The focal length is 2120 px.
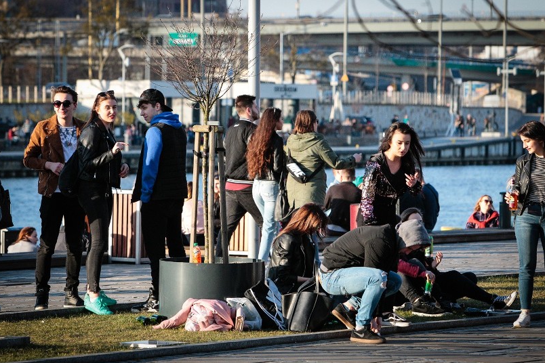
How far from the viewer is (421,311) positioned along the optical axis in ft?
65.5

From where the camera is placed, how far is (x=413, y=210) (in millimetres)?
20127

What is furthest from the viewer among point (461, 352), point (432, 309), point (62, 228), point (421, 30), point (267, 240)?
point (62, 228)

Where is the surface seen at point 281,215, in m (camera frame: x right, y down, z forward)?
(0.10, 0.36, 23.03)

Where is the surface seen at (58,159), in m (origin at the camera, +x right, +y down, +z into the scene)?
(-2.05, -0.21, 20.40)

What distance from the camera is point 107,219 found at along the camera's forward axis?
1962cm

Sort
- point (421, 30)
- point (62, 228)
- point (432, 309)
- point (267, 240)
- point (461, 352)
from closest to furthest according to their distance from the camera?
1. point (421, 30)
2. point (461, 352)
3. point (432, 309)
4. point (267, 240)
5. point (62, 228)

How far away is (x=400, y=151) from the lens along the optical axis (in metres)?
18.9

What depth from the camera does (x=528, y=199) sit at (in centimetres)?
1882

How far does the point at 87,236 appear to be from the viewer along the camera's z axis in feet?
99.7

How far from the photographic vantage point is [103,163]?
19388mm

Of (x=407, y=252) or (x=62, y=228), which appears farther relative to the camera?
(x=62, y=228)

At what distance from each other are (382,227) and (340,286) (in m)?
0.73

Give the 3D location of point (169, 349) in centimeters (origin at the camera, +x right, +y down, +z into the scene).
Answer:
(-75, 123, 1548)

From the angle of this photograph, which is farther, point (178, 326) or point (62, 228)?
point (62, 228)

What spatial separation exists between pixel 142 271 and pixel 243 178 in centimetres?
354

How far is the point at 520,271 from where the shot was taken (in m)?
18.9

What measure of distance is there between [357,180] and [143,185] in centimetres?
1409

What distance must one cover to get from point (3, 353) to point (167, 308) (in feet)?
11.7

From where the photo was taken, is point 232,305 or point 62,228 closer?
point 232,305

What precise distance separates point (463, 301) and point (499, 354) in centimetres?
622

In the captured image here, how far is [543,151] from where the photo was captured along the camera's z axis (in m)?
18.8

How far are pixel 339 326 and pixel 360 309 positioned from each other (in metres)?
1.26
